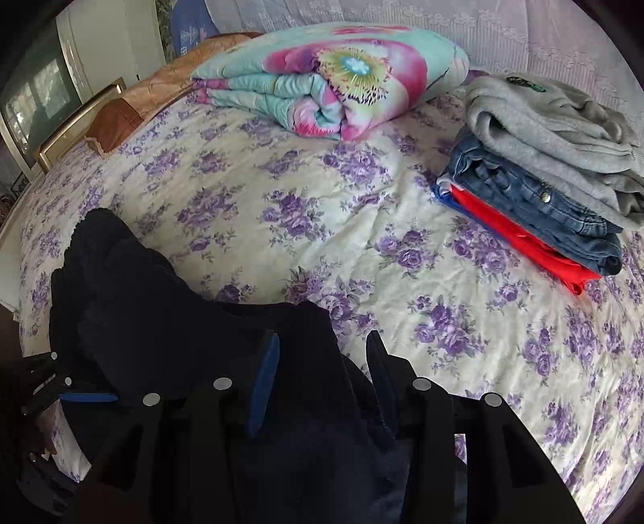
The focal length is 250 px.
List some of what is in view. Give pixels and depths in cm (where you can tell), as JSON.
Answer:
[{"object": "TV", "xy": [36, 96]}, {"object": "folded floral quilt", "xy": [338, 81], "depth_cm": 20.3}, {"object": "pants", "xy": [169, 306], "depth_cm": 13.2}]

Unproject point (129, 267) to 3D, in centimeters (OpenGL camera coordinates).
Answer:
(-14.1, 0.5, -14.1)

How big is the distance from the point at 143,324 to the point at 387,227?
0.677ft

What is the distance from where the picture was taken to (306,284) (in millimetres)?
191

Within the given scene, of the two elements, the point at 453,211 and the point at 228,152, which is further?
the point at 228,152

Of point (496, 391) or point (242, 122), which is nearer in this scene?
point (496, 391)

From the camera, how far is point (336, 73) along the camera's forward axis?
7.79 inches

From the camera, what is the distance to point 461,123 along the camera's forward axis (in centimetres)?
32.0

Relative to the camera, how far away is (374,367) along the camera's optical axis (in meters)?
0.102

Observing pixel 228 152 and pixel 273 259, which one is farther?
pixel 228 152

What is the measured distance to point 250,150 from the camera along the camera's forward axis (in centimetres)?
27.2

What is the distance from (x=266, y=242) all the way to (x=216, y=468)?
175mm

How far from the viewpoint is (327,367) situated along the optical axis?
0.432 ft

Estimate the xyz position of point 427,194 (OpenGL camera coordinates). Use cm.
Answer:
(11.0, 8.5, -23.8)

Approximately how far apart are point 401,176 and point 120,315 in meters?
0.283

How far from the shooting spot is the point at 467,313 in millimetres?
174

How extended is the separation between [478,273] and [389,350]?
0.109 m

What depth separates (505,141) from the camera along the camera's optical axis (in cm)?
12.8
